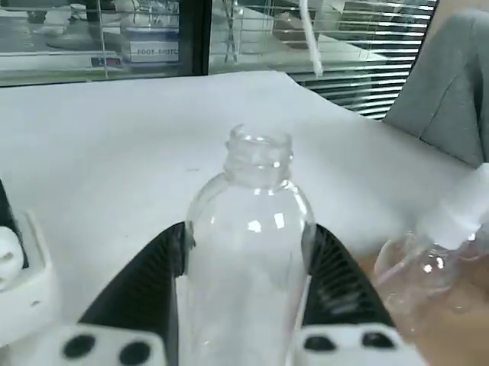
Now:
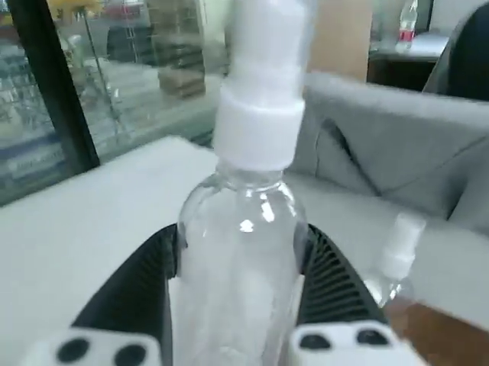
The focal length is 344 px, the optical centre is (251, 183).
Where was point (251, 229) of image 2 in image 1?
moved
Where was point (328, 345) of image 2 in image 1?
on the gripper
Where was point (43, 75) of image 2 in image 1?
out of view
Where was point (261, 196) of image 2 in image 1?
moved
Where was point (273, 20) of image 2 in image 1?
out of view
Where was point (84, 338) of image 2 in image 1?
on the gripper
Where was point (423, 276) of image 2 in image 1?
out of view
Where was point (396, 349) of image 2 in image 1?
on the gripper
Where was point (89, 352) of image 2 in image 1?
on the gripper
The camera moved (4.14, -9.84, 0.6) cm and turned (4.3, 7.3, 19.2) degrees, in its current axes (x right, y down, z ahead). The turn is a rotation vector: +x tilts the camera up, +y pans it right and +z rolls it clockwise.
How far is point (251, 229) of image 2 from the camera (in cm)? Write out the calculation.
Match in image 1: it moved, so can't triangulate
Depth ≈ 10.5 cm
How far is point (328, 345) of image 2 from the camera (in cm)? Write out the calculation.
Match in image 1: it moves with the camera, so can't triangulate
Depth ≈ 7.3 cm
